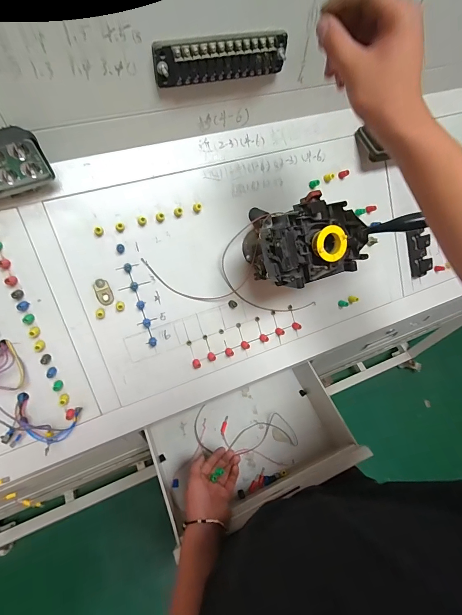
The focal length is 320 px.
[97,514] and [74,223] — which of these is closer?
[74,223]

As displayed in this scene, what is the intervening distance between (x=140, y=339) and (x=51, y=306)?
149 millimetres

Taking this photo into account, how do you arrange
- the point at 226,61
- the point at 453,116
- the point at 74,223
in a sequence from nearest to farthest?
1. the point at 226,61
2. the point at 74,223
3. the point at 453,116

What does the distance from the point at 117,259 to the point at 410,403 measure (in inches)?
69.56

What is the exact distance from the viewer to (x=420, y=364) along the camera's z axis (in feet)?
5.55

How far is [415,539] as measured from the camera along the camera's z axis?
1.017ft

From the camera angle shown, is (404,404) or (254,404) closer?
(254,404)

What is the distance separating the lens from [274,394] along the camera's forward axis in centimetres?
78.5

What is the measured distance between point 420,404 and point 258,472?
1.38 m

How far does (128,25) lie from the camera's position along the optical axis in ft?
1.25

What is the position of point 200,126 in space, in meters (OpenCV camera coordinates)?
(-0.050, -0.299, 0.525)

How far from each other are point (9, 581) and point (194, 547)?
5.273 ft

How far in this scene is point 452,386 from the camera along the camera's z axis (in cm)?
159.3

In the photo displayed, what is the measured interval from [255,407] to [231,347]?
229mm

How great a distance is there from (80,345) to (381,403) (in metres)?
1.74

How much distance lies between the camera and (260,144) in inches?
22.66

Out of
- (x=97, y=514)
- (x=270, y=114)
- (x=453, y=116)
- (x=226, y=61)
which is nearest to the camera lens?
(x=226, y=61)

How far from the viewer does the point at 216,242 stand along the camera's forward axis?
0.58 meters

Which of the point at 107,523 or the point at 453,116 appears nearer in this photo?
the point at 453,116

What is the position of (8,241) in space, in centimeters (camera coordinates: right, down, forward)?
(-33.2, -9.8, 47.4)

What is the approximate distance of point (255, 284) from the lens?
61.3 centimetres

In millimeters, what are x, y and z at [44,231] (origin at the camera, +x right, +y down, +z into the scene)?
(-285, -117, 487)

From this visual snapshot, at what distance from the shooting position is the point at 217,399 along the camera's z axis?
0.77 m
